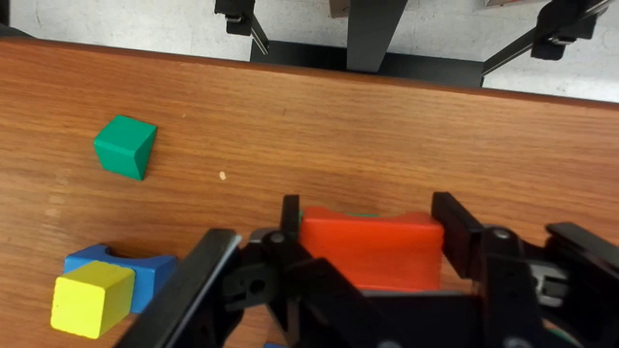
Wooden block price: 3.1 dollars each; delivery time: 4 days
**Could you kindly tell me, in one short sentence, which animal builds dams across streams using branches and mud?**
Beavers build dams across streams using branches and mud.

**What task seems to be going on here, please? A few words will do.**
Picking up or placing toy blocks

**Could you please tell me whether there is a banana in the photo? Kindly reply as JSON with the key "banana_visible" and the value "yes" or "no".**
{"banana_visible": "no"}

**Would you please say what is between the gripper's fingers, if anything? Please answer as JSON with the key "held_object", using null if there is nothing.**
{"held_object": "orange-red block"}

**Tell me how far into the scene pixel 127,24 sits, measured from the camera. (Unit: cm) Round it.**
104 centimeters or so.

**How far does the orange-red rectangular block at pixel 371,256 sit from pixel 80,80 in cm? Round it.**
Just about 23 centimeters.

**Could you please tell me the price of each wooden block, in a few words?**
3.1 dollars each

